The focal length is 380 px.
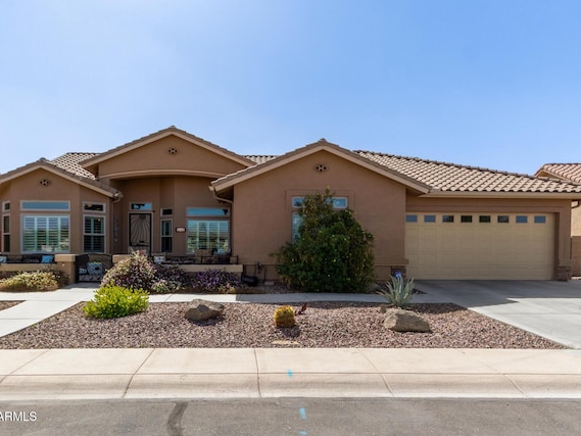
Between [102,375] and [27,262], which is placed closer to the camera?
[102,375]

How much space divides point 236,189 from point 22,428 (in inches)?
370

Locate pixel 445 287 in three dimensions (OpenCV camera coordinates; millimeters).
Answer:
(5126, 2293, 12695)

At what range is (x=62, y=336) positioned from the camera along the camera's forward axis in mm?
6791

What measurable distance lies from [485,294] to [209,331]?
337 inches

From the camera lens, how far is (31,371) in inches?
202

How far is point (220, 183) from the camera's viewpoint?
40.8 ft

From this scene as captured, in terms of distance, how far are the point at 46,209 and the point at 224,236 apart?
22.7ft

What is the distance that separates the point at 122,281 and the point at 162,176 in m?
6.58

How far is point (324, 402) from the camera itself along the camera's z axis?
454cm

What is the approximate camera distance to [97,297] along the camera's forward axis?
26.5 ft

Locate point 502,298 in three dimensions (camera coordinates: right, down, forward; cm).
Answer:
(603, 229, 1092)

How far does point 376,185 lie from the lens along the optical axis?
42.9 ft

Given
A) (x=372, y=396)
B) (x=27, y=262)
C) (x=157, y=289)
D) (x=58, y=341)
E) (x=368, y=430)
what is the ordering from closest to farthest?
(x=368, y=430) → (x=372, y=396) → (x=58, y=341) → (x=157, y=289) → (x=27, y=262)

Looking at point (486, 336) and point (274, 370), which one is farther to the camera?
point (486, 336)

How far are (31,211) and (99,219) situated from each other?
2427 mm

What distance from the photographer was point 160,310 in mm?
8473

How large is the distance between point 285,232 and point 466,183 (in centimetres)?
722

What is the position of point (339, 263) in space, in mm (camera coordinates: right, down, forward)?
(1406, 1317, 11021)

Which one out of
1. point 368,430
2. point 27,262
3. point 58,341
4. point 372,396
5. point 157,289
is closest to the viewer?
point 368,430

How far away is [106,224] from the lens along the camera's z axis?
1575cm

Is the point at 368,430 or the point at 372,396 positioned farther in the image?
the point at 372,396

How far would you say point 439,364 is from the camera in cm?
563
